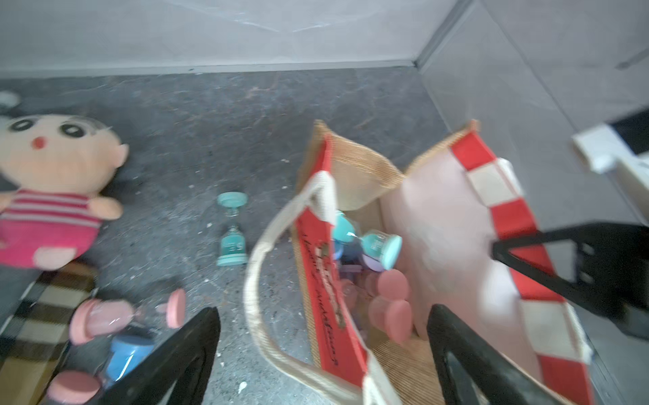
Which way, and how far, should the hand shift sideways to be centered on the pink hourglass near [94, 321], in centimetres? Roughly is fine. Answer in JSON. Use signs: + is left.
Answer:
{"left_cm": 26}
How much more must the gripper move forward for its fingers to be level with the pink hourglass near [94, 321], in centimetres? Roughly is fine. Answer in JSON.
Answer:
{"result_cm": 11}
